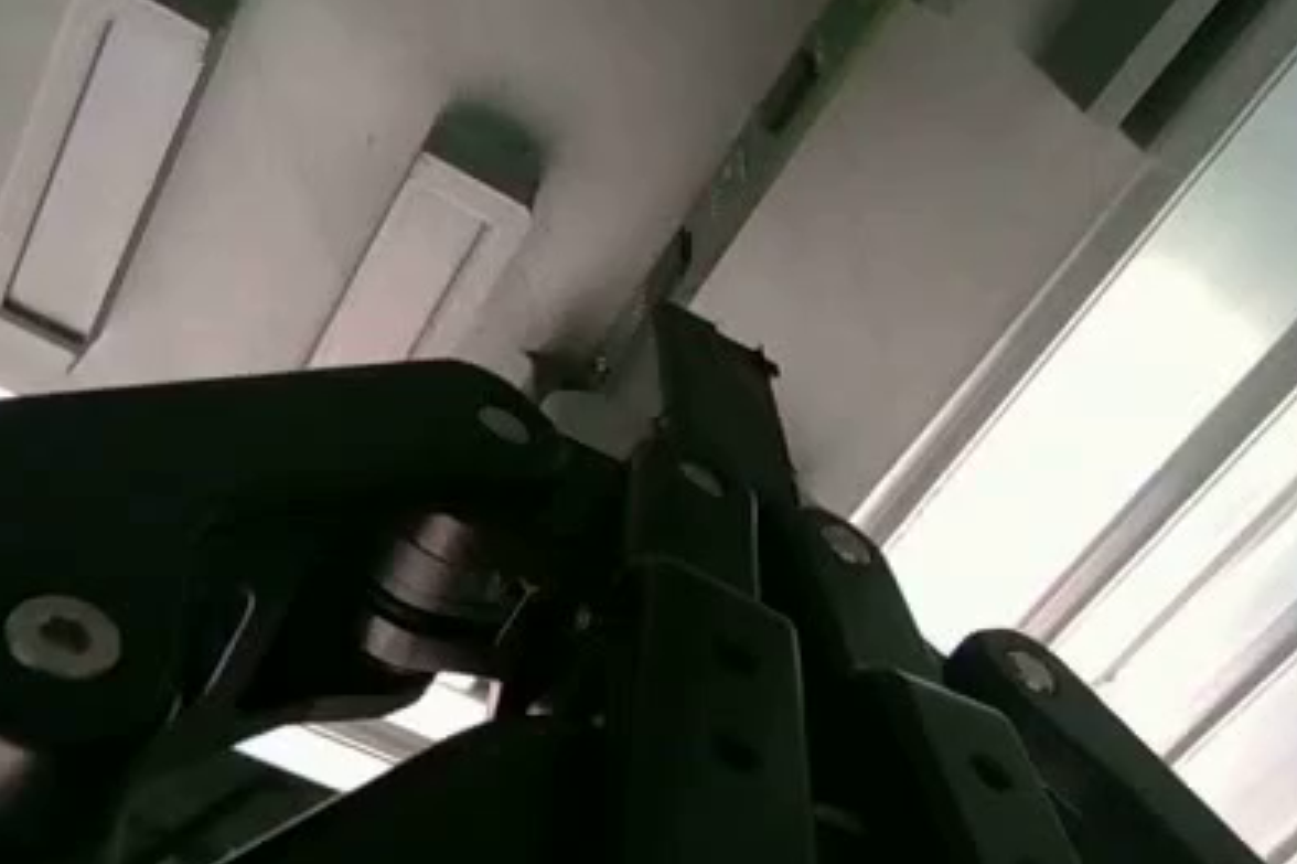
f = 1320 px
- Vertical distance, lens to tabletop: 18.1 centimetres.
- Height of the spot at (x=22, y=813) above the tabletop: 13.3 centimetres.
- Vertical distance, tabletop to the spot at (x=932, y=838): 12.1 centimetres.
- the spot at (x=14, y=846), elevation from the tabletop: 13.3 centimetres.
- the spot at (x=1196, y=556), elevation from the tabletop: 0.0 centimetres.
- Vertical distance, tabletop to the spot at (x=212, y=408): 9.5 centimetres.
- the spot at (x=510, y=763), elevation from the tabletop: 12.0 centimetres.
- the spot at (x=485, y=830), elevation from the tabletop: 12.7 centimetres.
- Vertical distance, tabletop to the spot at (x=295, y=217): 0.0 centimetres.
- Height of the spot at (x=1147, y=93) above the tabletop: 2.0 centimetres.
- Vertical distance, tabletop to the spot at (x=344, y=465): 9.6 centimetres.
